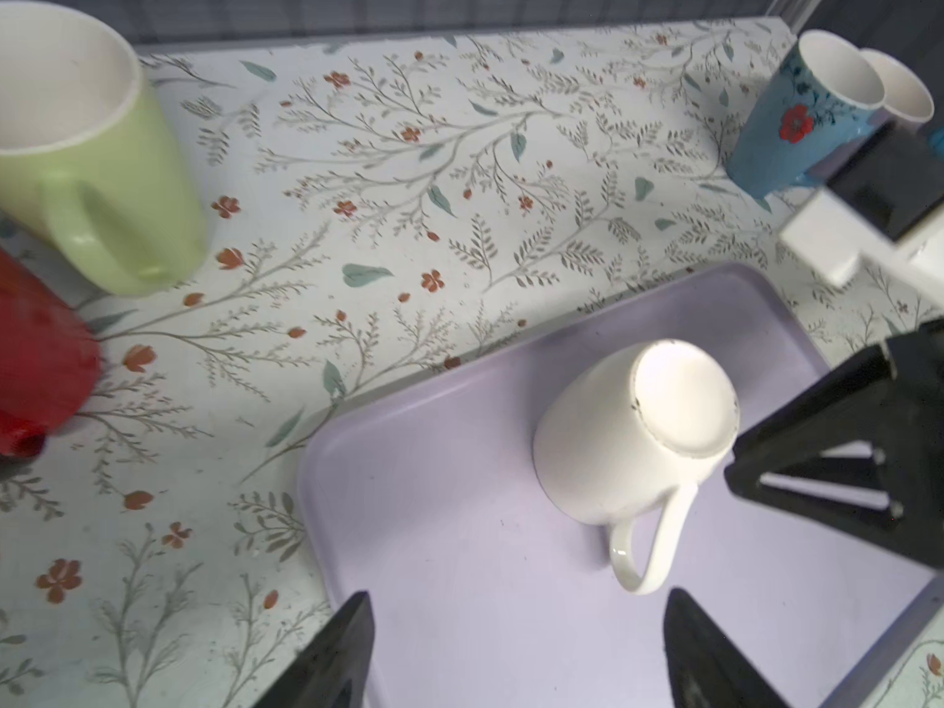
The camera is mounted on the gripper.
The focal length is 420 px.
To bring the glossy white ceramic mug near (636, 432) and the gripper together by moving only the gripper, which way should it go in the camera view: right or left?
Right.
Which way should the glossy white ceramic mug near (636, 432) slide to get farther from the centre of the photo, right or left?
Right.
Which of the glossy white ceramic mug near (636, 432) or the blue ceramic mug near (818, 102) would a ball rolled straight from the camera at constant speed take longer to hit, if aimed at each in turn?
The blue ceramic mug.
